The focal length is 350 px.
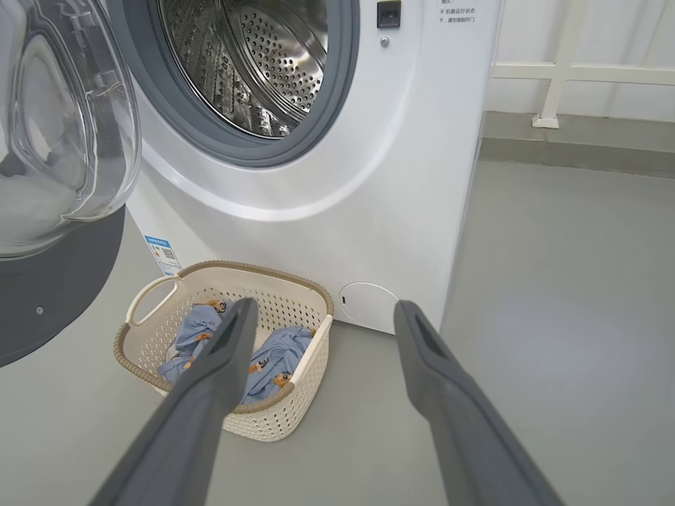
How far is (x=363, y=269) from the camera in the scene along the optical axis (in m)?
0.499

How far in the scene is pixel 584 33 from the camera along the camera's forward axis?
926 millimetres

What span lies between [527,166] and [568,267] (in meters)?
0.452

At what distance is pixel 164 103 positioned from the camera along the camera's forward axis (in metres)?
0.466

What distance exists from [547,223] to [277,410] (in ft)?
2.416

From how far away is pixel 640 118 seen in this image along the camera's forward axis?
42.05 inches

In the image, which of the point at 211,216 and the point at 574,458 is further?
the point at 211,216

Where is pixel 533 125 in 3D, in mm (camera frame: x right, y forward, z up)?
(582, 1064, 380)

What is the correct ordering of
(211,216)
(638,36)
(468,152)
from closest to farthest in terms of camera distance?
(468,152), (211,216), (638,36)

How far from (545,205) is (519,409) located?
22.55 inches

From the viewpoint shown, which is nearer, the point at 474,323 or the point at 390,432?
the point at 390,432

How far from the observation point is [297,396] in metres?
0.398

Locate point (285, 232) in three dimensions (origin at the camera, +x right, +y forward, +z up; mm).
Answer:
(-76, 509, 30)

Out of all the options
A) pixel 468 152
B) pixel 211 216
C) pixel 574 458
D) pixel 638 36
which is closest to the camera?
pixel 468 152

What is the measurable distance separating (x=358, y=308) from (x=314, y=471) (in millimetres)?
231

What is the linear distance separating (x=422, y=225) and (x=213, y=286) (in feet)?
1.200

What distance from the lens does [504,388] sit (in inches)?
20.15

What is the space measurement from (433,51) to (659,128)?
112.5 centimetres

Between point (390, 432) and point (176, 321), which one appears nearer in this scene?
point (390, 432)

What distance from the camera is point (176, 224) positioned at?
594mm

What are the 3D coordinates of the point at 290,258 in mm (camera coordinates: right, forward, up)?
(-74, 542, -9)

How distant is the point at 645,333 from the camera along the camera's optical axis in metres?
0.570

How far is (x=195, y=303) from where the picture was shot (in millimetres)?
581
